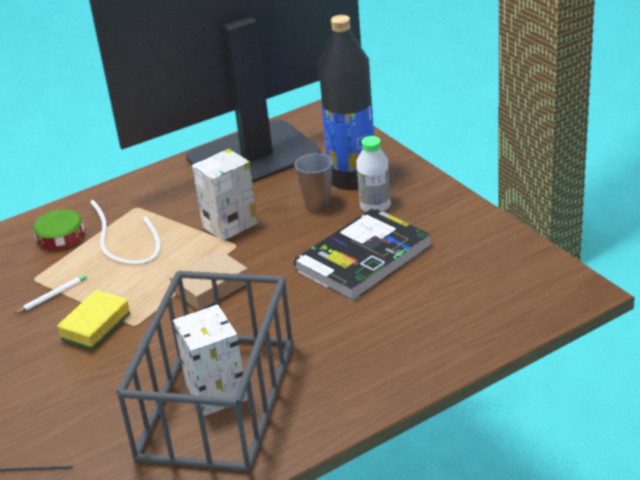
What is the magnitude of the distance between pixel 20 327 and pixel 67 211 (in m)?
0.277

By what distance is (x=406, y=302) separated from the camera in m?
1.814

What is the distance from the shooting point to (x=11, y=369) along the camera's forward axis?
1.761 metres

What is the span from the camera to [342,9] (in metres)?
2.159

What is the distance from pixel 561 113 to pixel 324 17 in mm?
908

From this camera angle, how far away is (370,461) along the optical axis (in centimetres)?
264.1

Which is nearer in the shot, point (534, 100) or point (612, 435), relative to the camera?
point (612, 435)

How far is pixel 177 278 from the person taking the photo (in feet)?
5.575

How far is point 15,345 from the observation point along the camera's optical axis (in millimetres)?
1808

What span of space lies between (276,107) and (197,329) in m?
2.508

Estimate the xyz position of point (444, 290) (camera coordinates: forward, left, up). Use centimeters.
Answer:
(183.1, -19.5, -7.9)

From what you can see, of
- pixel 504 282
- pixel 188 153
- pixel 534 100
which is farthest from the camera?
pixel 534 100

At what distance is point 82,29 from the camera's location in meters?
4.721

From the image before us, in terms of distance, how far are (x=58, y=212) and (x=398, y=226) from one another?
1.959 feet

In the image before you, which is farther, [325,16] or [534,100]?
[534,100]

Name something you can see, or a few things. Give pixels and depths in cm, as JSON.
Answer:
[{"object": "bottle", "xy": [373, 176], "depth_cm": 198.3}, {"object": "can", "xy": [59, 230], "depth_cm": 199.8}]

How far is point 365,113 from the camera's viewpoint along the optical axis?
2.014 m

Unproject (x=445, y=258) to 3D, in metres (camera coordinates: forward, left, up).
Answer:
(1.899, -0.204, -0.030)
